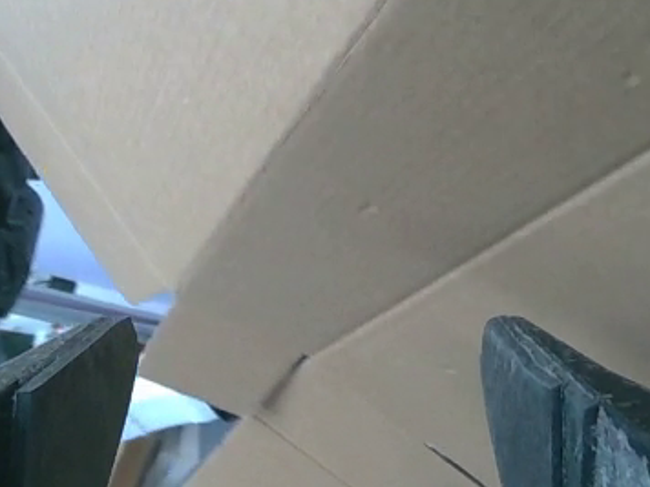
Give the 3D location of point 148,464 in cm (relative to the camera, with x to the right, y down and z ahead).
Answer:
(-22.5, 28.3, 92.6)

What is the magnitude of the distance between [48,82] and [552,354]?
0.671 feet

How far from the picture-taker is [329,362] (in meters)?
0.263

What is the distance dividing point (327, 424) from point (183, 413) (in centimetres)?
31.5

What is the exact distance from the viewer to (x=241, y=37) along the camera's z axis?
0.168 meters

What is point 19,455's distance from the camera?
10.0cm

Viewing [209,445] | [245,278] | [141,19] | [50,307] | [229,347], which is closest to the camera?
[141,19]

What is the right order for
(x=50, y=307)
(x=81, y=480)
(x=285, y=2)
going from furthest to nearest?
(x=50, y=307) → (x=285, y=2) → (x=81, y=480)

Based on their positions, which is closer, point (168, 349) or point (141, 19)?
point (141, 19)

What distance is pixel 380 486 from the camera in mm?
308

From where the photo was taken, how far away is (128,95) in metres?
0.214

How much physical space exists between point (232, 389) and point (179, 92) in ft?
0.486

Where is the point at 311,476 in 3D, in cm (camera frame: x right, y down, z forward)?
(-0.6, 10.4, 32.1)

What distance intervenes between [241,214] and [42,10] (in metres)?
0.093

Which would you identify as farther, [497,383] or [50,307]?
[50,307]

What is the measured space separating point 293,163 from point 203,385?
6.04 inches

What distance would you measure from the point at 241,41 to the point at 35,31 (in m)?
0.106

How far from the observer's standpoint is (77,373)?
118 mm

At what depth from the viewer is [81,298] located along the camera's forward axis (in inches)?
33.23

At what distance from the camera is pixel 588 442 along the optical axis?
8.7cm

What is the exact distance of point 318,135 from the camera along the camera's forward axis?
172 millimetres

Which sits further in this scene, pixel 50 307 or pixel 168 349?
pixel 50 307

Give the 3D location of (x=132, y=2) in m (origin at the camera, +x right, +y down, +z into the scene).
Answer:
(-0.050, -0.063, 0.189)
